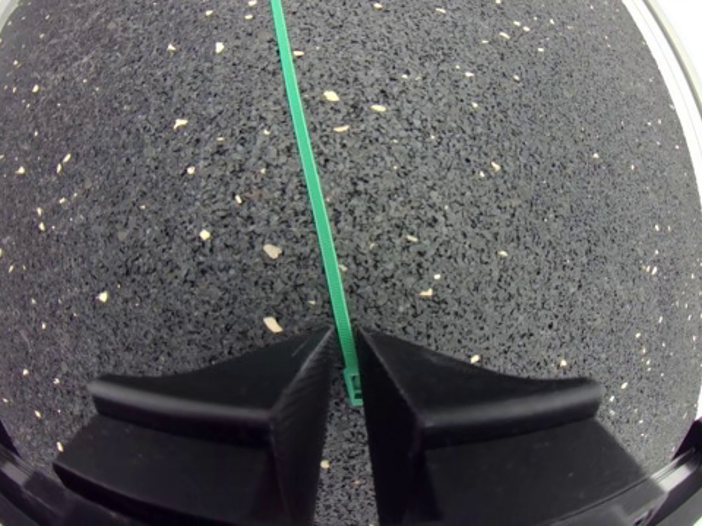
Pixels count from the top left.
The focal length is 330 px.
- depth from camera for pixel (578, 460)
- About 0.031 m
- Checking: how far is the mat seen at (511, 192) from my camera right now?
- About 0.129 m
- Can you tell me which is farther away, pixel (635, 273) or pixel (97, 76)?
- Pixel (635, 273)
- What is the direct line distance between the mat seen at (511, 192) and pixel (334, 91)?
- About 0.086 m
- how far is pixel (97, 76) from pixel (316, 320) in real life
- About 0.161 m
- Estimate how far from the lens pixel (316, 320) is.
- About 0.116 m
